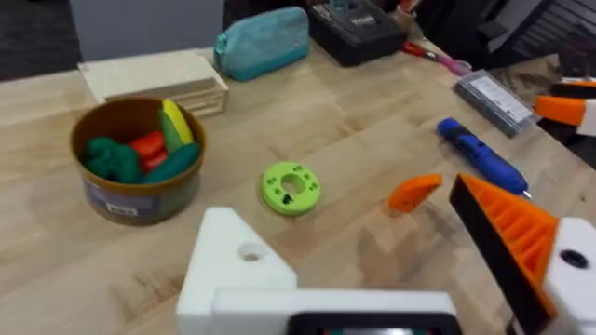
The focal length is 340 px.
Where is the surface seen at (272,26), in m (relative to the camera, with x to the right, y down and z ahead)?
(-0.043, -0.270, 0.634)

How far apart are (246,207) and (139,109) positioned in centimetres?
18.6

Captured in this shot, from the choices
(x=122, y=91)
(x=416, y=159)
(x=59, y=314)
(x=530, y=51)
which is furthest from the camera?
(x=530, y=51)

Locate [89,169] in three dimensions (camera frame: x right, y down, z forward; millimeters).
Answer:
(-215, -1, 355)

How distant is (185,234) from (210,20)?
1.250 metres

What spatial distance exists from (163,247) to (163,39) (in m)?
1.225

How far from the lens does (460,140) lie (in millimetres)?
682

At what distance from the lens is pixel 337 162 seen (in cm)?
58.0

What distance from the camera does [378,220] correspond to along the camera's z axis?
0.529 meters

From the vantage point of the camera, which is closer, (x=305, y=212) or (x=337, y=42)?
(x=305, y=212)

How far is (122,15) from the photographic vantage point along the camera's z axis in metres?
1.237

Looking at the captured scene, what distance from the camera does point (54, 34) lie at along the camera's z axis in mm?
1778

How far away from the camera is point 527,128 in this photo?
0.843 m

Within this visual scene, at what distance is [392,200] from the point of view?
1.789 feet

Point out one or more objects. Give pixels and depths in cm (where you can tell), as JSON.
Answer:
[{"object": "blue screwdriver", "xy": [483, 157], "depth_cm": 65.8}, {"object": "lime-green ring disc", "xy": [291, 189]}, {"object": "bucket", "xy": [136, 167], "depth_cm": 38.0}, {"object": "bare white holder", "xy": [234, 274]}, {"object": "small orange wedge", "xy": [414, 192], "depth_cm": 51.4}]

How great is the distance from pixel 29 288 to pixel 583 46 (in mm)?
2136

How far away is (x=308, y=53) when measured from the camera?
0.767 m

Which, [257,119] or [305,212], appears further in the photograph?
[257,119]
